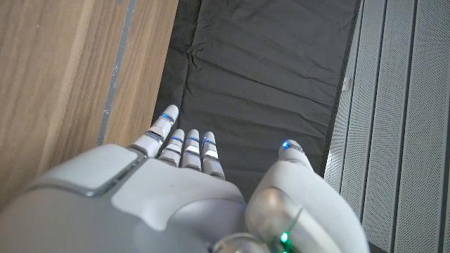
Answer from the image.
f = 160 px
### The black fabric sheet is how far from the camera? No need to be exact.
70 centimeters or so.

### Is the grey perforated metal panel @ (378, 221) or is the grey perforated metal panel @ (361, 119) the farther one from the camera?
My answer is the grey perforated metal panel @ (361, 119).

